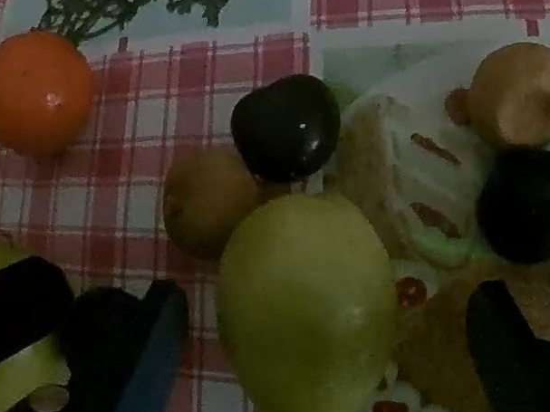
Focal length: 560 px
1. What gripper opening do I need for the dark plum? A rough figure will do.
3 cm
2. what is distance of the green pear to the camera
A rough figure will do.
10 cm
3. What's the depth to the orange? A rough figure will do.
14 cm
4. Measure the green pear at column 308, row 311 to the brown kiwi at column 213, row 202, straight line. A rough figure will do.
4 cm
